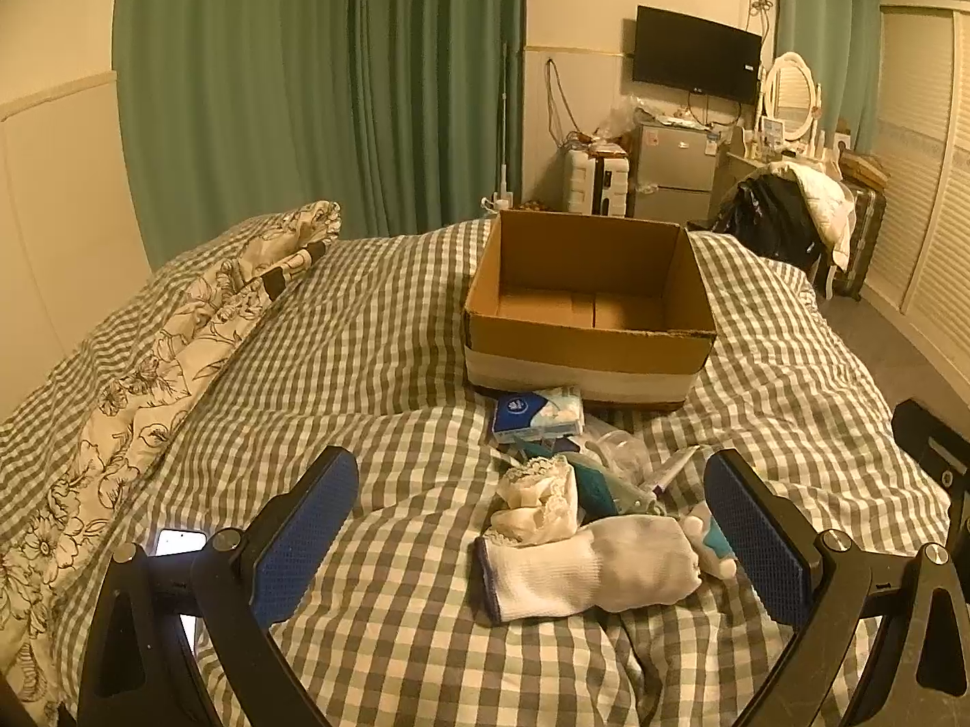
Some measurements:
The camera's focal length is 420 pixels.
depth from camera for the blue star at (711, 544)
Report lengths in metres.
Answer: 0.20
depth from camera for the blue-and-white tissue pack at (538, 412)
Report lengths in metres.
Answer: 0.34
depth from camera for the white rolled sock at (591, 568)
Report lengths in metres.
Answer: 0.20
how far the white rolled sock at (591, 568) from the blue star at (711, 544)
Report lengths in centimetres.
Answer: 7
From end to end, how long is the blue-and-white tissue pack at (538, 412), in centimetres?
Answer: 7
